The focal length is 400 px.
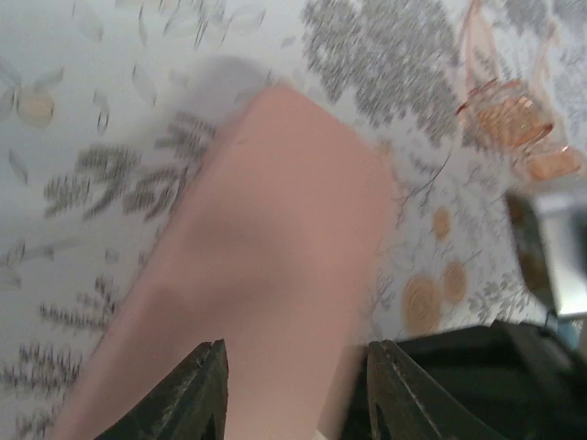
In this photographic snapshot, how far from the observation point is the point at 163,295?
0.12 metres

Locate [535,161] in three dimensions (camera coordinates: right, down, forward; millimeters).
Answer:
(218, -53, 358)

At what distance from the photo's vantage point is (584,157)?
0.46m

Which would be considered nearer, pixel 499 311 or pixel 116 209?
pixel 116 209

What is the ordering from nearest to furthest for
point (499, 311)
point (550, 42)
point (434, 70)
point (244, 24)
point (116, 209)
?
point (116, 209) < point (244, 24) < point (434, 70) < point (499, 311) < point (550, 42)

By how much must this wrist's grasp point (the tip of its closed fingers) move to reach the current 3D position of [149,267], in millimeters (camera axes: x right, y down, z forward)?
(-48, -19, 34)

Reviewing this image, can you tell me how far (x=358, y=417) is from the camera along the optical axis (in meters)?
0.15

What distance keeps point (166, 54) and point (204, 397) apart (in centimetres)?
11.9

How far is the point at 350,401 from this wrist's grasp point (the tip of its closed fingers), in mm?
72

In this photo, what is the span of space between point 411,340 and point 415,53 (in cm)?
17.8

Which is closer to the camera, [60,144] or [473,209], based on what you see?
[60,144]

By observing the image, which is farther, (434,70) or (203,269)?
(434,70)

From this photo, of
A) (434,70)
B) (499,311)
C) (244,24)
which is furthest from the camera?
(499,311)

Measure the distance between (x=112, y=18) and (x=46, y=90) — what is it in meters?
0.03

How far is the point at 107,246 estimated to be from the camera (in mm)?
124

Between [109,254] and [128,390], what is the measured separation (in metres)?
0.04

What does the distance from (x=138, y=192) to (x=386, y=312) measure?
0.14 meters

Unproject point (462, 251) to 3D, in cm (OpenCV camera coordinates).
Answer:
(11.2, 2.1, 26.4)

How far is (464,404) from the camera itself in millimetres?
123

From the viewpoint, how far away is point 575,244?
0.12 meters

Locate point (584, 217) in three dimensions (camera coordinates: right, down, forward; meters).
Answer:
(0.084, -0.001, 0.114)

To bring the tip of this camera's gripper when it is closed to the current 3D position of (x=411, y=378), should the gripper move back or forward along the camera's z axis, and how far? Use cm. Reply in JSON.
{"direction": "back", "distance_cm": 2.4}

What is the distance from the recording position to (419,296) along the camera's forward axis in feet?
0.75

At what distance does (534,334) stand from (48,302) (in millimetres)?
175

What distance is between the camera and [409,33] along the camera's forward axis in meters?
0.24

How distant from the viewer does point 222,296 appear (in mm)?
134

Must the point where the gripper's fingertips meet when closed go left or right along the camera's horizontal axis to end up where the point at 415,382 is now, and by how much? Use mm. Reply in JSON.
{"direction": "right", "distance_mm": 20}
